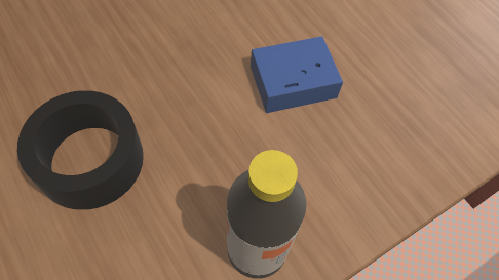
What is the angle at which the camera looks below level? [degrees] about 62 degrees
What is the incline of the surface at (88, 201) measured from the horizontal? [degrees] about 90 degrees
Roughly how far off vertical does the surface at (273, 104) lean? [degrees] about 0 degrees
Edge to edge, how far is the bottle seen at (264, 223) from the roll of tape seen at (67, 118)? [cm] about 11.0 centimeters
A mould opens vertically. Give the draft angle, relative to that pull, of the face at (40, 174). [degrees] about 90 degrees
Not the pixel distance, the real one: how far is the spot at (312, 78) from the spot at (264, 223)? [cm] about 23.2 centimeters
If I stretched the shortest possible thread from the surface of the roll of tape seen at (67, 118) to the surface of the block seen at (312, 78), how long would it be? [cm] about 13.8 centimeters
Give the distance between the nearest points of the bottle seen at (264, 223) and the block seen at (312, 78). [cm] about 12.1 centimeters
